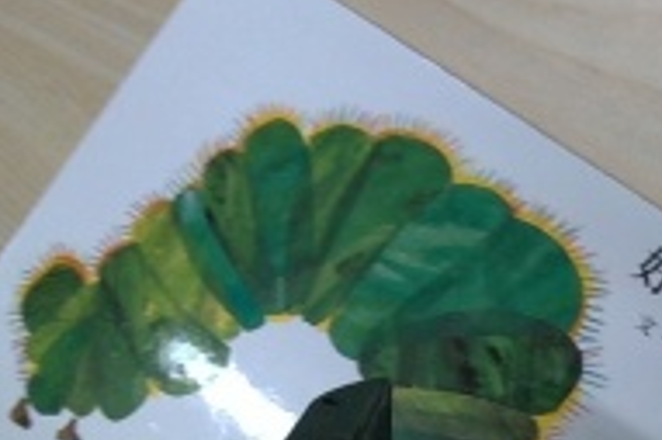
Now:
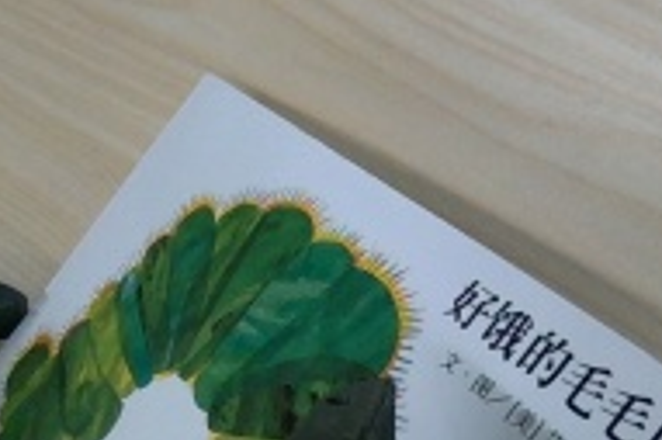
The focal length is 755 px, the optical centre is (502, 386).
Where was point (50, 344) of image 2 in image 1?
moved
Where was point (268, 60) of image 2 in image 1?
out of view
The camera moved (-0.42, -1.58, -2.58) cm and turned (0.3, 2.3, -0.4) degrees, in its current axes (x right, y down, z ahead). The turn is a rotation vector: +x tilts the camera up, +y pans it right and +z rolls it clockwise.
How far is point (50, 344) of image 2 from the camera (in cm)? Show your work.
Match in image 1: it moved, so can't triangulate
Estimated depth ≈ 21.1 cm
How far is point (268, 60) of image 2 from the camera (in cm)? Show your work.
Match in image 1: out of view, so can't triangulate
Estimated depth ≈ 22.2 cm
